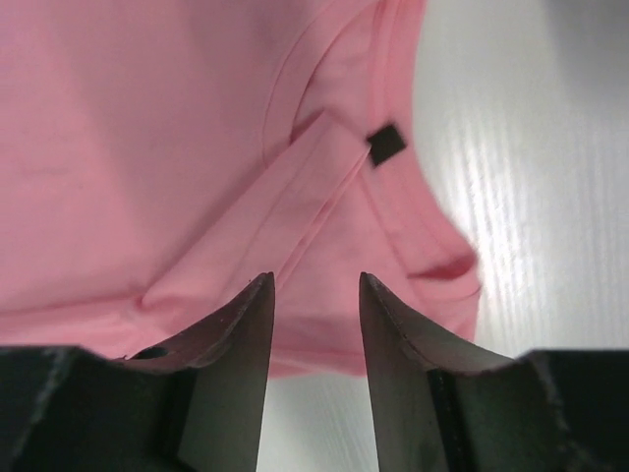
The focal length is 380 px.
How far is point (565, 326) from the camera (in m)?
0.233
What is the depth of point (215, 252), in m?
0.252
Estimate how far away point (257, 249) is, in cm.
24.6
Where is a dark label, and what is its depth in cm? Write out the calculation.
Location: (386, 144)
Opposite edges: (369, 153), (399, 134)
Span in pixels = sqrt((399 - 369)**2 + (153 - 134)**2) = 36 px
Real span ~ 2.0 cm
Distance = focal length * real span / span in pixels = 380 * 2.0 / 36 = 21.1 cm
